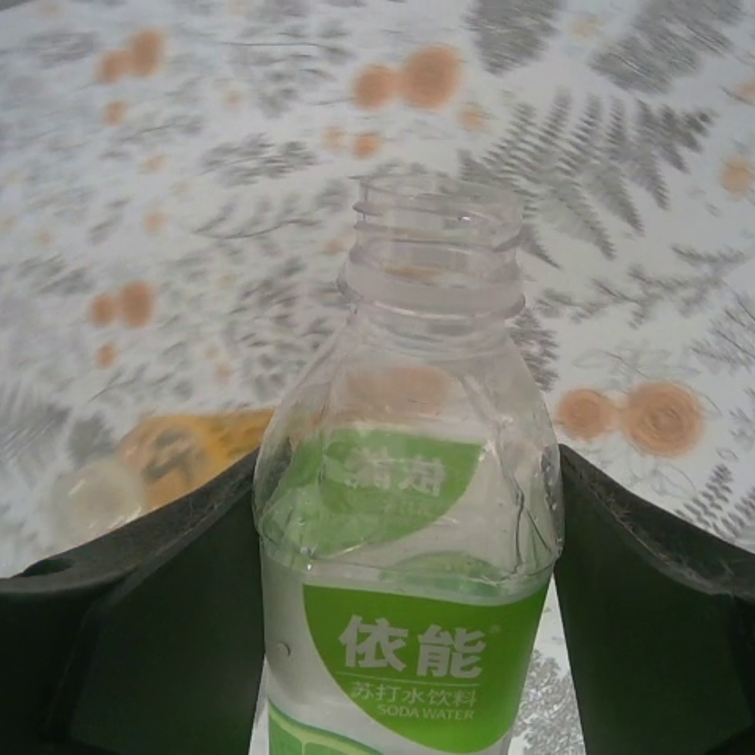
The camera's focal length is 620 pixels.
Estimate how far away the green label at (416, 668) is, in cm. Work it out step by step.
Physical size ≈ 3.8 cm
Edges: (328, 669), (526, 668)
Size in the image = √((526 - 328)² + (669 - 668)²) = 198 px
Distance = focal length · physical size / size in the image = 620 · 3.8 / 198 = 11.9 cm
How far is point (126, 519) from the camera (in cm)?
22.5
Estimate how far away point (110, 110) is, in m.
0.52
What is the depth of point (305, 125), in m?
0.43
